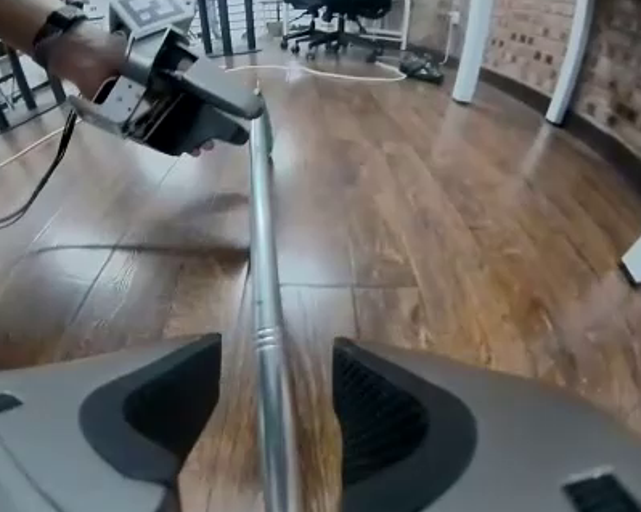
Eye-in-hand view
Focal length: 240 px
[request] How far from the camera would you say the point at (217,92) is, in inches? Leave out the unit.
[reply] 6
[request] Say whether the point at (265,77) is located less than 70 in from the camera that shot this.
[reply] yes
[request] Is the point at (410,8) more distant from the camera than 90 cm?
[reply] yes
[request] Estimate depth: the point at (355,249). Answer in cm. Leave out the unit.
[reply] 26
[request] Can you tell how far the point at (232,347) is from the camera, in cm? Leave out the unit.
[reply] 18
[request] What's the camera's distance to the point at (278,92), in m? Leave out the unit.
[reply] 0.61
